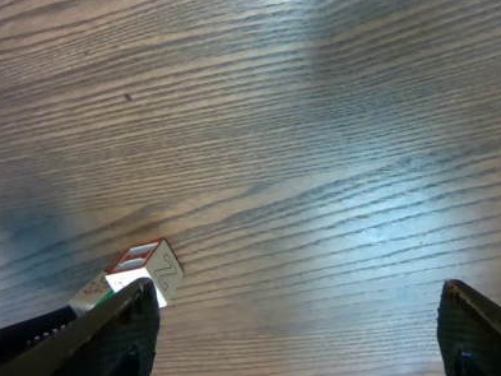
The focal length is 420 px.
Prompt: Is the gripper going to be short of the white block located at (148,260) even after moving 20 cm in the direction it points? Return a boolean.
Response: False

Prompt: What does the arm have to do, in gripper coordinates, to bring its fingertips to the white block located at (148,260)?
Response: Left 9.1 cm, down 9.4 cm, forward 12.8 cm.

